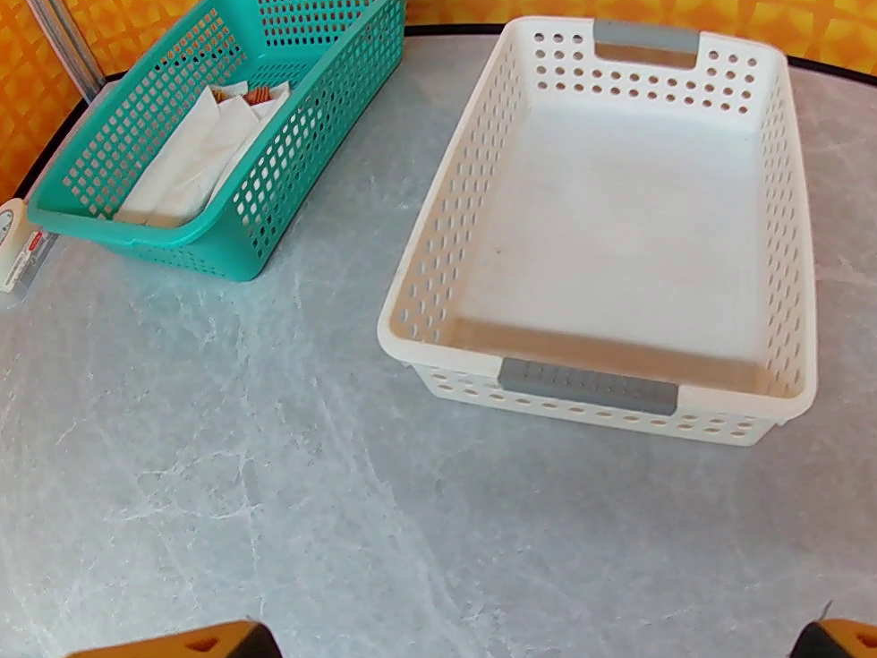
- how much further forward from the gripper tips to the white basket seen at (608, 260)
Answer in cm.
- 31cm
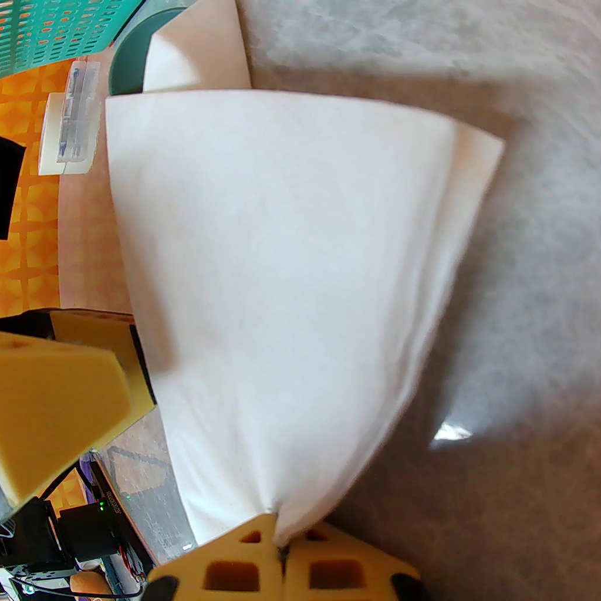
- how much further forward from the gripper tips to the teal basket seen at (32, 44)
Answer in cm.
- 17cm
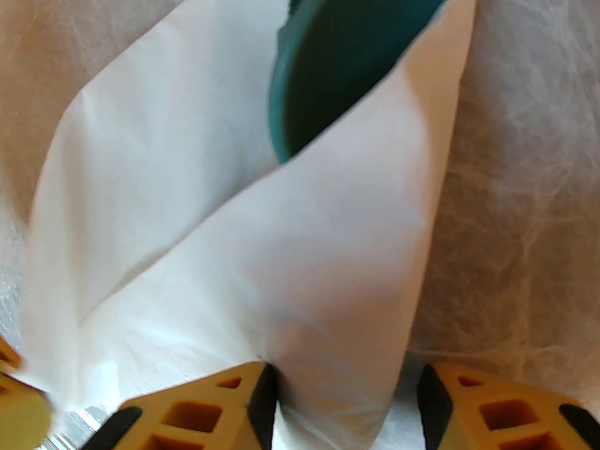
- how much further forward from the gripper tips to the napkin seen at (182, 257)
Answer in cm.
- 2cm
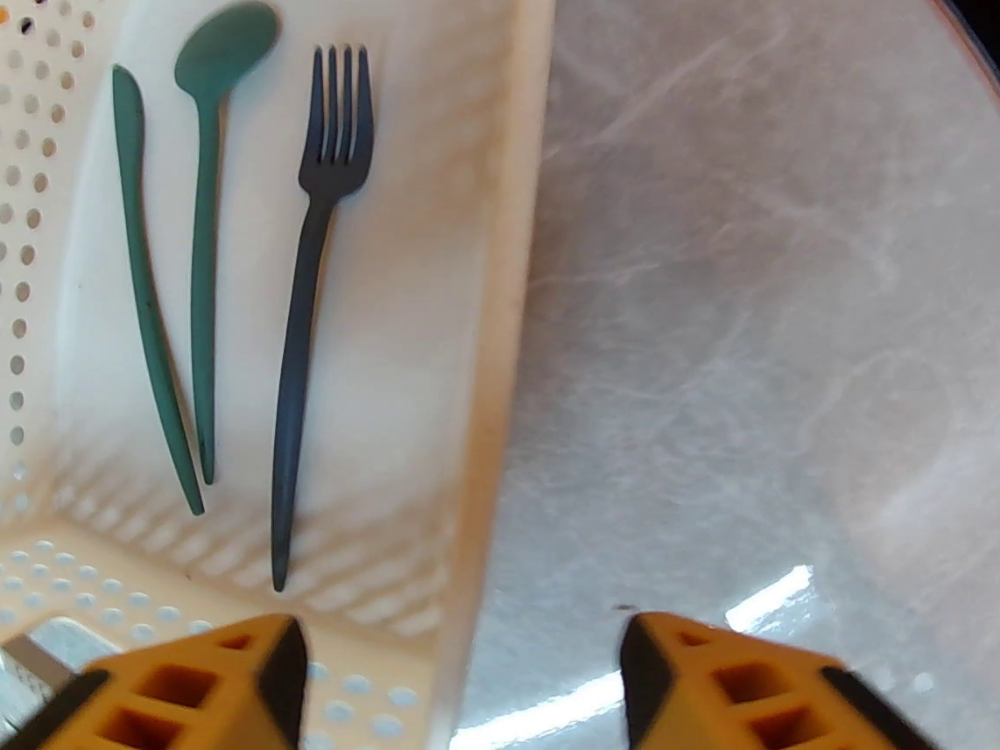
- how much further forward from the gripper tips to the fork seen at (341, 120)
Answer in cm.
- 13cm
